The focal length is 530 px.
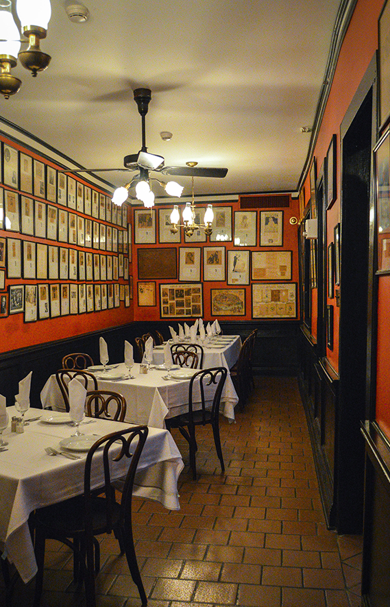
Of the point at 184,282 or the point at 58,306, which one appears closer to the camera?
the point at 58,306

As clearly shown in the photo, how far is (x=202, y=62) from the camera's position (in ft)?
13.3

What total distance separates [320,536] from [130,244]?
7256 mm

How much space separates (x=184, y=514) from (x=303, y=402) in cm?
390

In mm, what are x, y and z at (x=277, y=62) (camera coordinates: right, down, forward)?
(630, -1835, 4048)

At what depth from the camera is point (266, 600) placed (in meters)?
2.63

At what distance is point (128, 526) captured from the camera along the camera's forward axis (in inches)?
105

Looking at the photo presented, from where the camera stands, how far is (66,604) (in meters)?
2.61

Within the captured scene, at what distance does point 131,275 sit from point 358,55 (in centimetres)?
731

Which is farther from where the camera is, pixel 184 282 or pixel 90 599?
pixel 184 282

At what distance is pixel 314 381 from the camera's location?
548 centimetres

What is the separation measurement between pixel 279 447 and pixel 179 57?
3614 mm

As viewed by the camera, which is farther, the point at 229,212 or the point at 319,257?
the point at 229,212

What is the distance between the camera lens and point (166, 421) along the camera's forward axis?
176 inches

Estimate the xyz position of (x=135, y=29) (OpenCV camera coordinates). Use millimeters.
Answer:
(-395, -1813, 3511)

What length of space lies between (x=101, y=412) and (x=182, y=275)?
613 cm

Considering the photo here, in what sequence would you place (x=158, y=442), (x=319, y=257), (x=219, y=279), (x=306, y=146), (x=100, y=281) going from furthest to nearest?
1. (x=219, y=279)
2. (x=100, y=281)
3. (x=306, y=146)
4. (x=319, y=257)
5. (x=158, y=442)

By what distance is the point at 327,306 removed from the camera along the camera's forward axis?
4.56m

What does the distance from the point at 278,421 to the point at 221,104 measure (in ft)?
11.7

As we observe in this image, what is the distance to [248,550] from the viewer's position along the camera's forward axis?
3.14m

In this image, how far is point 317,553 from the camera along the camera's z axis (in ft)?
10.2

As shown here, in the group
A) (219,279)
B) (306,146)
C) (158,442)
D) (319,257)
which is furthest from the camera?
(219,279)

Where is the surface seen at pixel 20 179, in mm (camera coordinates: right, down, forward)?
(-1880, -1336, 5656)
